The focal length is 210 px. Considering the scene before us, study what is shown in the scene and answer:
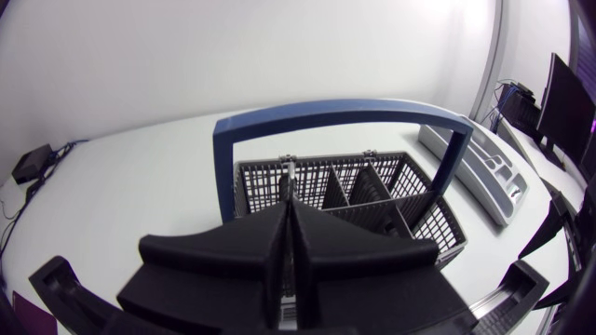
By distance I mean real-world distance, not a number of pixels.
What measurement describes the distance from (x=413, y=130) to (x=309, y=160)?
0.45 metres

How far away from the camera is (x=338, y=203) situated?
0.22 meters

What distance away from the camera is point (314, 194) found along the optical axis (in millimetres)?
261

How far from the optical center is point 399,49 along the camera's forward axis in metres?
0.62

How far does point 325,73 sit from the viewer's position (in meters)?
0.61

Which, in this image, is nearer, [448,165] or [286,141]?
[448,165]

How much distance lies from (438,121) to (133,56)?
0.62 m

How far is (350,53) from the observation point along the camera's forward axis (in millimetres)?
588

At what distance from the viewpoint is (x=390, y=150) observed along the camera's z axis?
451 millimetres

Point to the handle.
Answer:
(345, 116)

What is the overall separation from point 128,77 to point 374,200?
62.2cm

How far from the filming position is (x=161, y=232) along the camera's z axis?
0.862 ft

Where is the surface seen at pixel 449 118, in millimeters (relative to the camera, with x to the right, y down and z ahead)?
(115, -24, 118)

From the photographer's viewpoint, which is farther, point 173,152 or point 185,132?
point 185,132

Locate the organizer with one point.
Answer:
(484, 163)

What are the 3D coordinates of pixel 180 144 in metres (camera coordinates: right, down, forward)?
(-0.251, -0.017, 0.440)

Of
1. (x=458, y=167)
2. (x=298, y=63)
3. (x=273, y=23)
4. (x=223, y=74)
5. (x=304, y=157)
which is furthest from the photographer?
(x=298, y=63)

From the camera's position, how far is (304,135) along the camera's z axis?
48.4 cm

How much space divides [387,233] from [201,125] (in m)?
0.48
